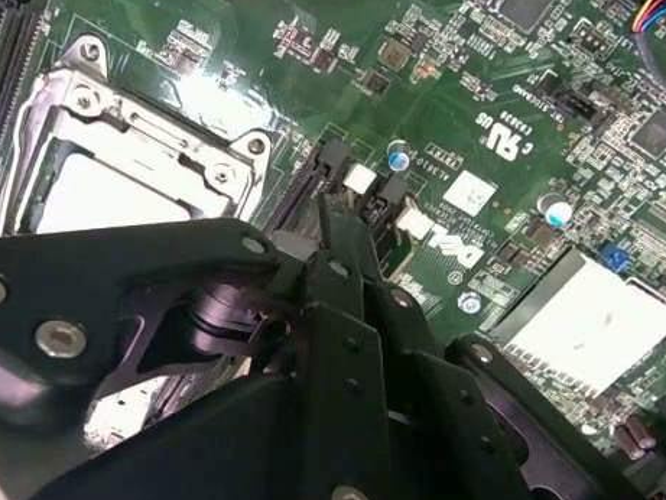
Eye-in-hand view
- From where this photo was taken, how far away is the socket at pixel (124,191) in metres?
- Maybe 0.178m.
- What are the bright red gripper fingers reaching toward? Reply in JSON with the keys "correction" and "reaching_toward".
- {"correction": "The gripper fingers are black, not bright red", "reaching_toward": "slots with white-topped pieces on a circuit board"}
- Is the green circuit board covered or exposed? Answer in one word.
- Exposed
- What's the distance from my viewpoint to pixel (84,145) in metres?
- Estimated at 0.171m.
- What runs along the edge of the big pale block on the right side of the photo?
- A row of narrow, fin-like ridges runs along its lower edge.
